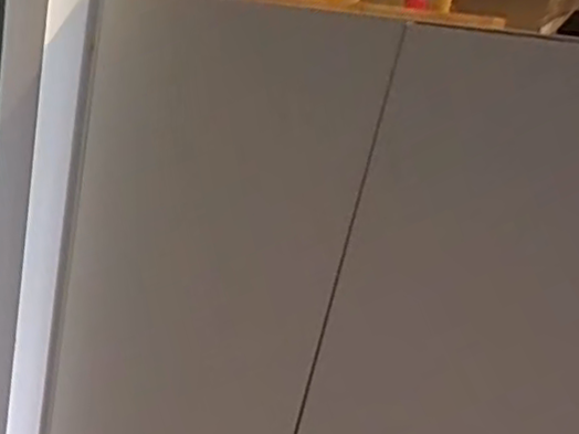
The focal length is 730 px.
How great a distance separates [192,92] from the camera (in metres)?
0.926

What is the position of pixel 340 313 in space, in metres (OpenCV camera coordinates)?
(0.045, 0.099, 0.783)

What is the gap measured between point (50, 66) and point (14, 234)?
0.221 meters

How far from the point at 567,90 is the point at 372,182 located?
183 mm

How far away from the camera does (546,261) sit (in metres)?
0.589

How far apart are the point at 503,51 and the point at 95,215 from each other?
22.04 inches

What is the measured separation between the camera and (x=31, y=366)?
102.9 cm

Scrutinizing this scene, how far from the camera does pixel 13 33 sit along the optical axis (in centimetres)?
82.6

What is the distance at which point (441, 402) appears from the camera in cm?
70.7

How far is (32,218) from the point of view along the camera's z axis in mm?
941

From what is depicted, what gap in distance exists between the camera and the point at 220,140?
0.913m

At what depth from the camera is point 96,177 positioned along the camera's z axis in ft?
3.270

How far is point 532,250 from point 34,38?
23.18 inches

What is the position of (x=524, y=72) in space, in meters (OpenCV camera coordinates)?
(0.170, -0.110, 0.660)

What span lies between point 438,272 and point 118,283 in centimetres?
46.9

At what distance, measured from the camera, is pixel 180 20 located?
915mm

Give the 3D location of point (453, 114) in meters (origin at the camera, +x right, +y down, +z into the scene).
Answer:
(0.130, -0.087, 0.715)
